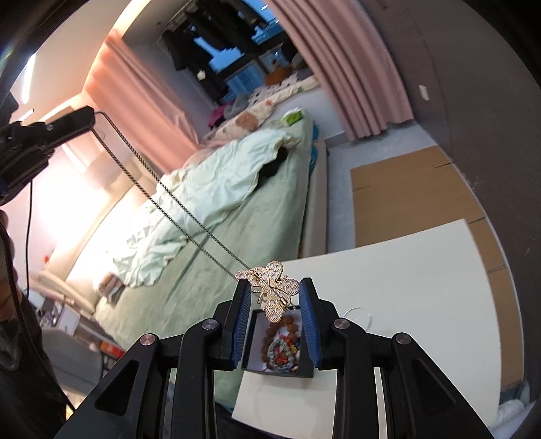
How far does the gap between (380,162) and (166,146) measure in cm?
212.0

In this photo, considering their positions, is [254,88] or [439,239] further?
[254,88]

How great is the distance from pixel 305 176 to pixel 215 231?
46.3 centimetres

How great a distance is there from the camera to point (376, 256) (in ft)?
1.180

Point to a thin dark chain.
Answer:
(169, 192)

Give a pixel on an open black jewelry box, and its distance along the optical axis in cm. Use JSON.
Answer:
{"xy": [281, 351], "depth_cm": 31.1}

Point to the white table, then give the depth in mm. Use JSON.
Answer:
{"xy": [406, 287], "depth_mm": 286}

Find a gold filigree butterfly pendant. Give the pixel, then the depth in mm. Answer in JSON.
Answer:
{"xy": [275, 290], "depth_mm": 131}

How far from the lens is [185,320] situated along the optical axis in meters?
0.542

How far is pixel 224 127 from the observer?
1816mm

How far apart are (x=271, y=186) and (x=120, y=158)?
2315 millimetres

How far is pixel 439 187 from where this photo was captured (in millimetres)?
821

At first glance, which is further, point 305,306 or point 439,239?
point 439,239

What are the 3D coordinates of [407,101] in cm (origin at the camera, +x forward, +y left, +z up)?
(111.4, -103.9, 101.5)

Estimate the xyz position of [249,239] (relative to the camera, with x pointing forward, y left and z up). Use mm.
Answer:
(647, 73, -22)

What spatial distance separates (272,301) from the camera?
0.414ft

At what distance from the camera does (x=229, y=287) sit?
1.775ft

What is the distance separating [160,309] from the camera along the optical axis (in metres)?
0.668

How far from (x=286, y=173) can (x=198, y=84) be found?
2.474 m

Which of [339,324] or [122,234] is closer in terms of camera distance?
[339,324]

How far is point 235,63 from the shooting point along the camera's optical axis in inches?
79.30
